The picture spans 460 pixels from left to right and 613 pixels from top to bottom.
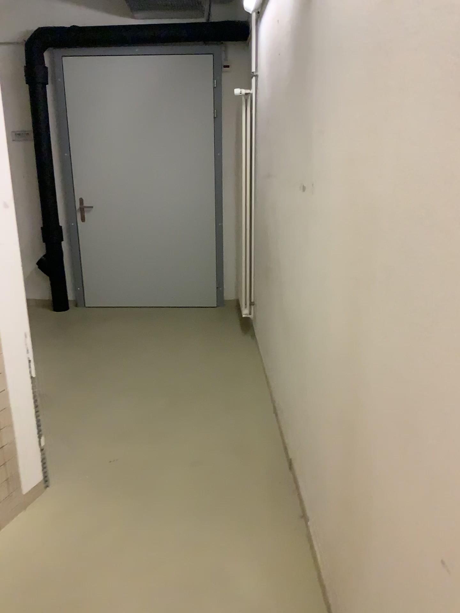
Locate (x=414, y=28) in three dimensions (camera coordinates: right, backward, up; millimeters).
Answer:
(329, -903, 481)

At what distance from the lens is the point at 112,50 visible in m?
4.43

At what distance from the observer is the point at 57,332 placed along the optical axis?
14.6 feet

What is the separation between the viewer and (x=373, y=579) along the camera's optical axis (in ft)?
3.81

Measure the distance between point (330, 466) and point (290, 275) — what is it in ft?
3.20

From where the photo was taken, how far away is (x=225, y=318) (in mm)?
4754

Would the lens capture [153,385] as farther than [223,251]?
No

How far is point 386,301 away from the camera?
108cm

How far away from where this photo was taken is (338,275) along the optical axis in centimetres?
147

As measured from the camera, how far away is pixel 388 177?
1.04 metres

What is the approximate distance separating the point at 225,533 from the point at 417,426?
138 cm

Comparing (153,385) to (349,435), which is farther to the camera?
(153,385)

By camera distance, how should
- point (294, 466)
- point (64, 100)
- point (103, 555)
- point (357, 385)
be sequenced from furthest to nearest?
point (64, 100), point (294, 466), point (103, 555), point (357, 385)

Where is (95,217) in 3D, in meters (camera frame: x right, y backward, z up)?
(-1.28, -4.90, 0.79)

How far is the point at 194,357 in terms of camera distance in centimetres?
388

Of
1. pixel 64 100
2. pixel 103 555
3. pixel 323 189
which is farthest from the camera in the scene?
pixel 64 100

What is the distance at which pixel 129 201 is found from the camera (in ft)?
15.9

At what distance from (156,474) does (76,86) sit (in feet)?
12.0

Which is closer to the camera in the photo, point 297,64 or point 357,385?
point 357,385

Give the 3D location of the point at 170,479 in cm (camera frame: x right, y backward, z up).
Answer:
(-28, -239, -84)

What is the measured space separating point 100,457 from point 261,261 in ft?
5.35

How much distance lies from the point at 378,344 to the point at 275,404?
6.13 feet

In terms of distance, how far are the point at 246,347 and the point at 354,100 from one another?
2.93 meters
